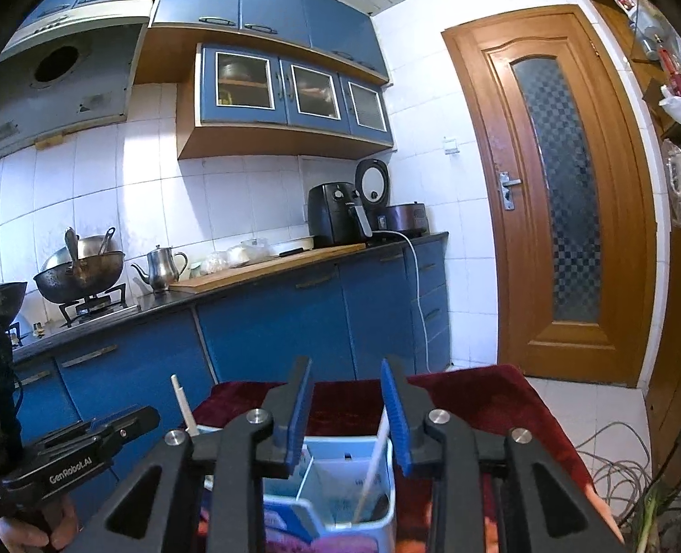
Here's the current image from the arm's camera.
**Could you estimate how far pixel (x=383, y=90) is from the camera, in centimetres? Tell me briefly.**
From the viewpoint of this photo, pixel (x=383, y=90) is 140.9 cm away.

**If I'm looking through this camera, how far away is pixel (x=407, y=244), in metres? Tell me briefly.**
In this image, the depth of pixel (x=407, y=244) is roughly 1.152 m.

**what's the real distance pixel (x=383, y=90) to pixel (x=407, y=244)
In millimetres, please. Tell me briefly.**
Measured point to point, pixel (x=383, y=90) and pixel (x=407, y=244) are 1030 mm apart.

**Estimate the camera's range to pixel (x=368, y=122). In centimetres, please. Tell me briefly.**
Along the camera's viewing axis, pixel (x=368, y=122) is 131.8 cm out.

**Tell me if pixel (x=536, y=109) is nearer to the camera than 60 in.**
yes

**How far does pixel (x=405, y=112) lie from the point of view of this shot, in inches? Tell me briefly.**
In camera coordinates, pixel (x=405, y=112) has a depth of 53.8 in.

